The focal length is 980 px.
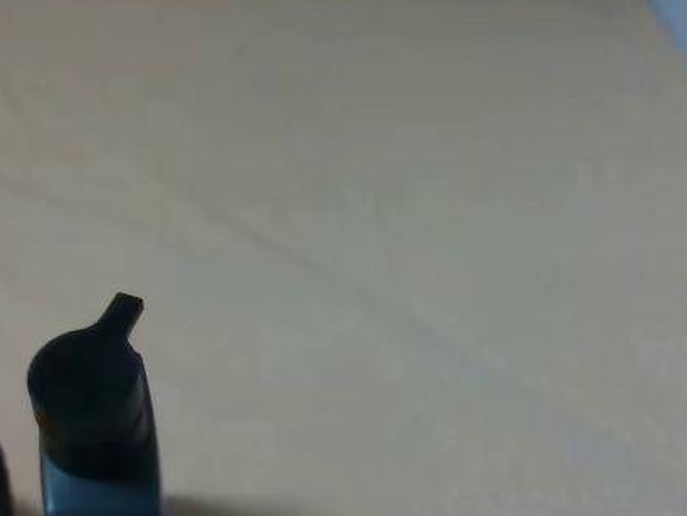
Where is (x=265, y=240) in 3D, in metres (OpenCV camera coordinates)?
(-0.040, -0.009, 0.499)

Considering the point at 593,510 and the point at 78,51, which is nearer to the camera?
the point at 593,510

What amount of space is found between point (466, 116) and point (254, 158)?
12.8 cm

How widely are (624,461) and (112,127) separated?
1.066 feet

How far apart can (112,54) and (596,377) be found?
344 mm

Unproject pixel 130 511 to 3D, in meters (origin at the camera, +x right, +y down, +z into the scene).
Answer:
(-0.062, 0.074, 0.289)

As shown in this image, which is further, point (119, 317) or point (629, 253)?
point (629, 253)

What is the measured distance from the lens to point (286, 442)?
42.2cm

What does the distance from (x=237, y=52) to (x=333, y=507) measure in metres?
0.309

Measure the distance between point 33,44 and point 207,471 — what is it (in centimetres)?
31.6

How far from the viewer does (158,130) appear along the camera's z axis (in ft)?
1.810

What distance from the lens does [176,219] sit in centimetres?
50.7

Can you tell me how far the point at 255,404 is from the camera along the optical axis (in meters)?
0.434

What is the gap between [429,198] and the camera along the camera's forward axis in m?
0.524

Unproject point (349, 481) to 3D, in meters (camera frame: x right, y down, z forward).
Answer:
(0.003, 0.094, 0.411)

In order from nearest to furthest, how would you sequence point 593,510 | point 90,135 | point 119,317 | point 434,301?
point 119,317
point 593,510
point 434,301
point 90,135

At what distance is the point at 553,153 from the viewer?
0.552m

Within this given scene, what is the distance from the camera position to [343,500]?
405mm

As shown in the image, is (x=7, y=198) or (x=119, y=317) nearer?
(x=119, y=317)

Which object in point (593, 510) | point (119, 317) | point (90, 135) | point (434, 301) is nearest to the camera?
point (119, 317)

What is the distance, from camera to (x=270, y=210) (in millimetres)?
514

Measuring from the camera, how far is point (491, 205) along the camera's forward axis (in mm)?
523

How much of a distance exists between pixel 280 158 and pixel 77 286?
5.25 inches
